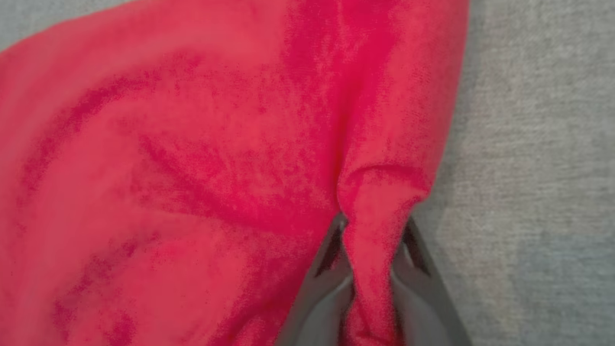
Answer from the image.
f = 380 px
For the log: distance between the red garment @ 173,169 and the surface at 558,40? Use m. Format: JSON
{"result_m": 0.120}
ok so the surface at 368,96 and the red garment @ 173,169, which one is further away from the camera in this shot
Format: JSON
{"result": "red garment @ 173,169"}
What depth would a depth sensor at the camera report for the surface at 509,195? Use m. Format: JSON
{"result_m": 0.091}
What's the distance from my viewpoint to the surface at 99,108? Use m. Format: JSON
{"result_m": 0.141}
